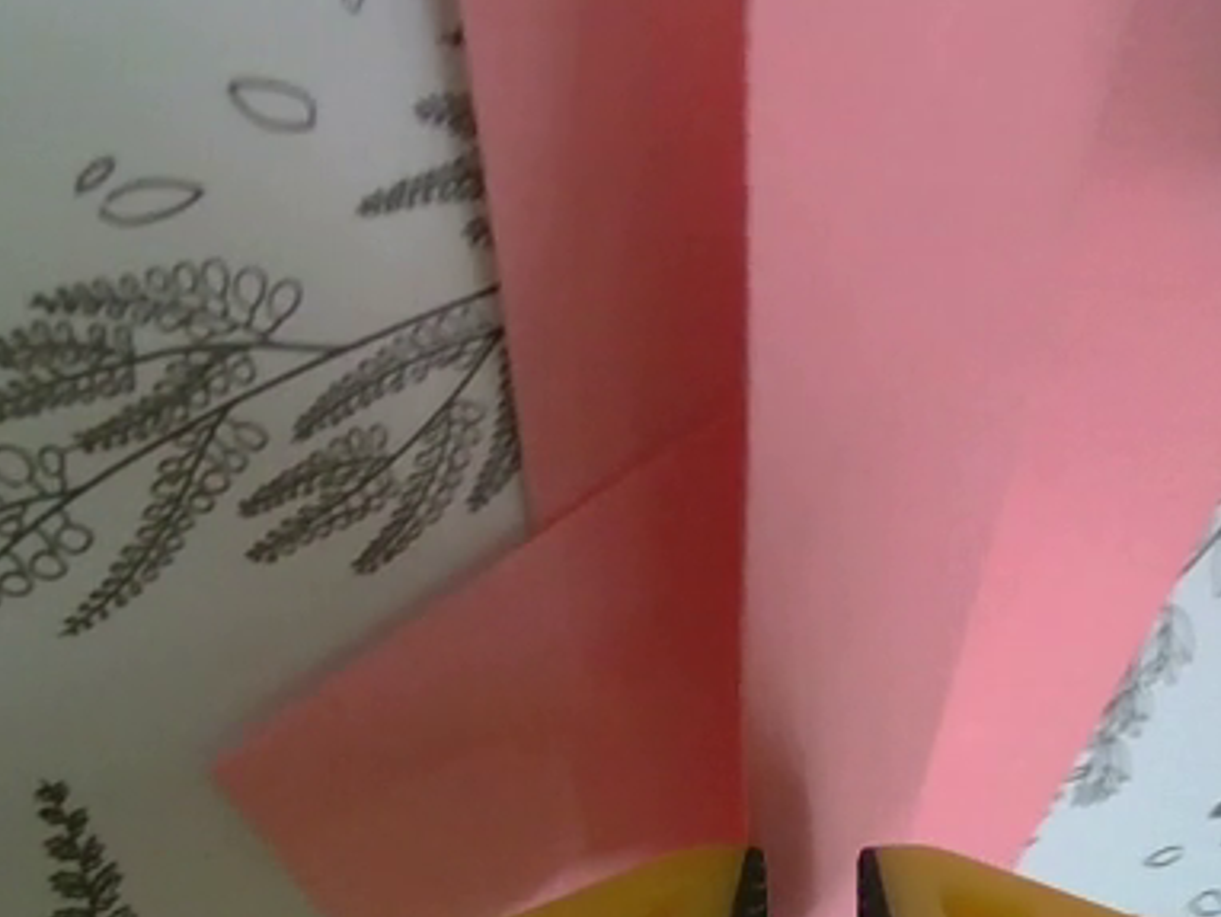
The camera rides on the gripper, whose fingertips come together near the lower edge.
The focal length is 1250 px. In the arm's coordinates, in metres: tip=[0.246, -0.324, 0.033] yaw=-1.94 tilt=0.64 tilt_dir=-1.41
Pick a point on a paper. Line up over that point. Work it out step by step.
Paper: at (941, 71)
Where the gripper would land: (697, 808)
Offset right in the image ≈ 0.024 m
Offset up in the image ≈ 0.064 m
Image right, in the arm's axes = (cos(yaw), sin(yaw)) = (cos(-1.94), sin(-1.94)) = (-0.361, -0.933)
Image up, in the arm's axes = (-sin(yaw), cos(yaw)) = (0.933, -0.361)
Move = offset right × image right + offset up × image up = 0.024 × (-0.361, -0.933) + 0.064 × (0.933, -0.361) = (0.051, -0.045) m
New position = tip + move = (0.246, -0.324) + (0.051, -0.045) = (0.297, -0.369) m
Length of the move = √(0.051² + (-0.045)²) = 0.068 m
Lined up already (within 0.02 m)? 0.068 ≥ 0.02, so no
